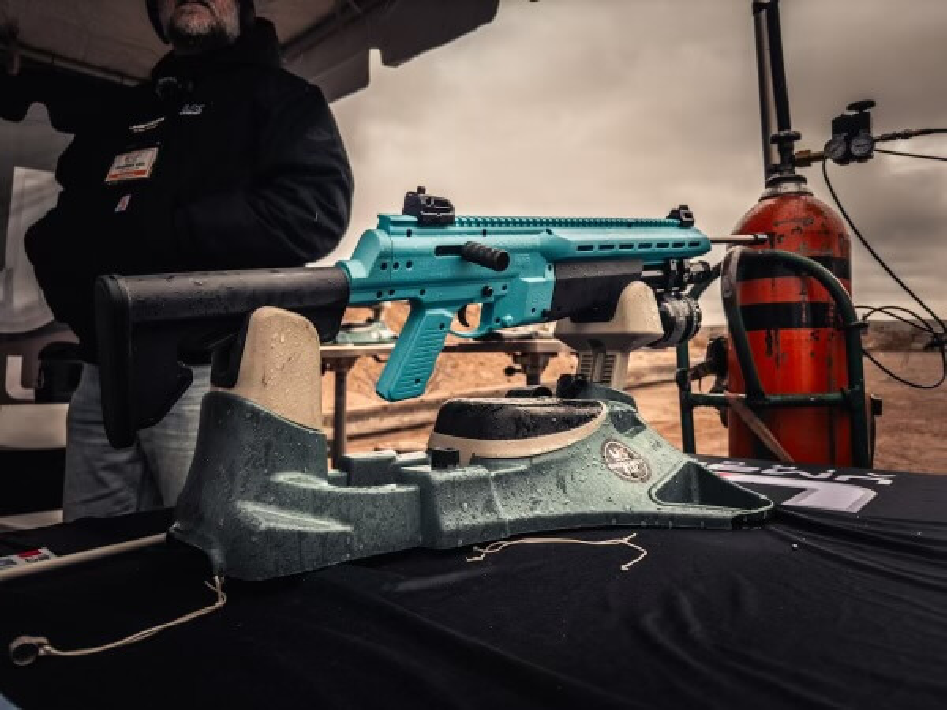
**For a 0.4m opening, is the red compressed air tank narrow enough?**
Yes

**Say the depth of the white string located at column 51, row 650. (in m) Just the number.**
0.723

